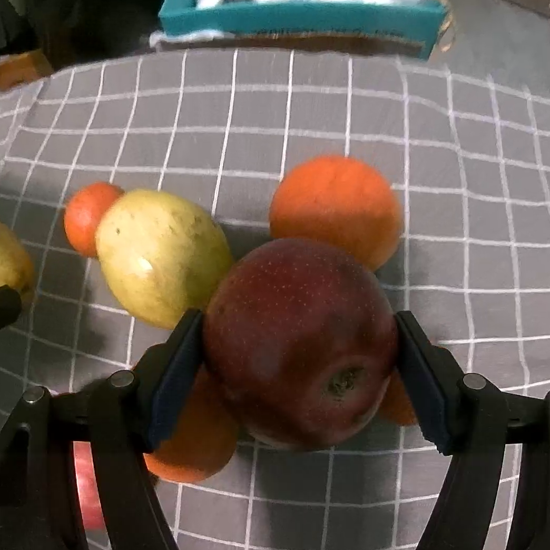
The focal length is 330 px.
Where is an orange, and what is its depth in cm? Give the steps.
Location: (336, 200)
Edges: (278, 186), (402, 227)
Apparent size = sqrt((402 - 278)^2 + (227 - 186)^2) = 131 px
Real size: about 6.2 cm
Depth = focal length * real size / apparent size = 330 * 6.2 / 131 = 15.6 cm
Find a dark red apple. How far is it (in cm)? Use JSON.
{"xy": [298, 324], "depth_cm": 8.2}
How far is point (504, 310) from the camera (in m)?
0.173
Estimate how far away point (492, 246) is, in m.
0.188
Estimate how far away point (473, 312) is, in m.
0.174
